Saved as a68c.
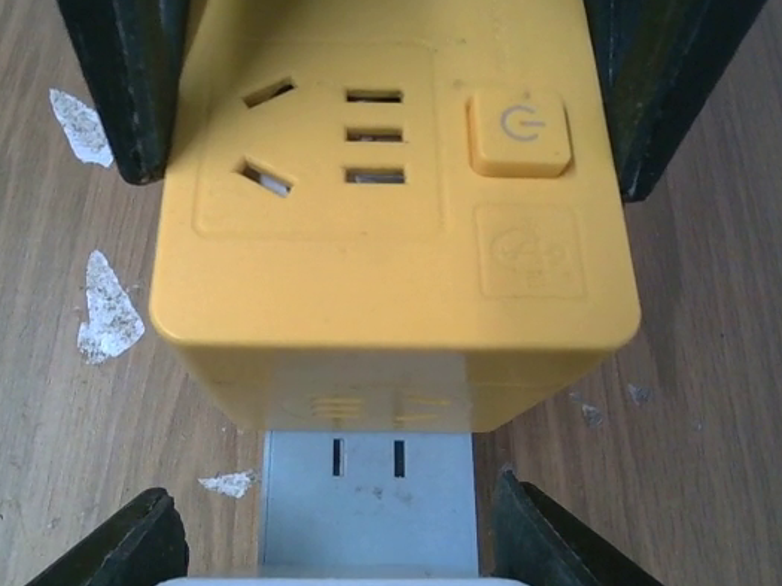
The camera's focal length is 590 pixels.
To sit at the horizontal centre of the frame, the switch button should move left.
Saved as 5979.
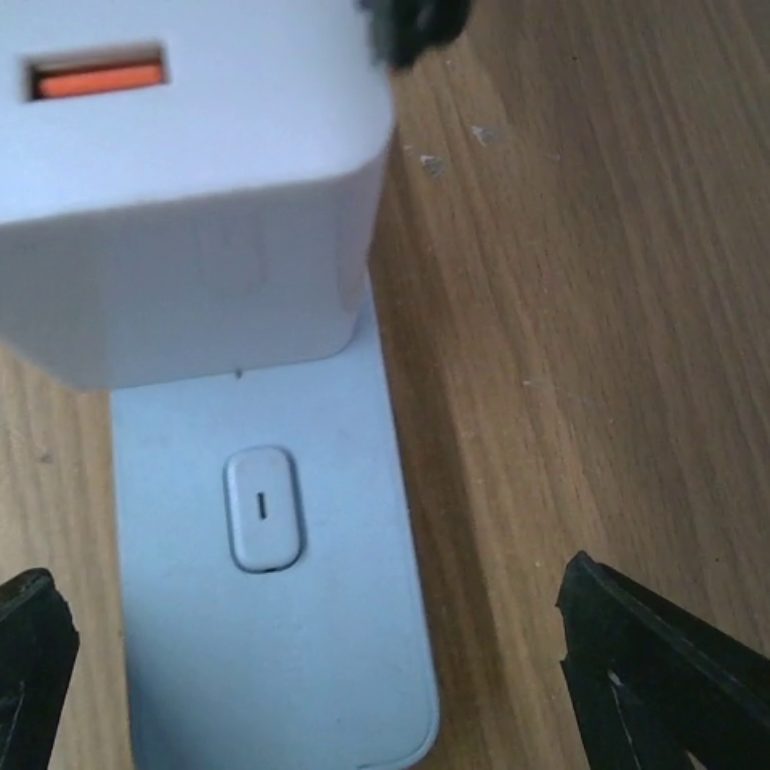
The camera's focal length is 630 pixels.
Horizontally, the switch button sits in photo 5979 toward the left.
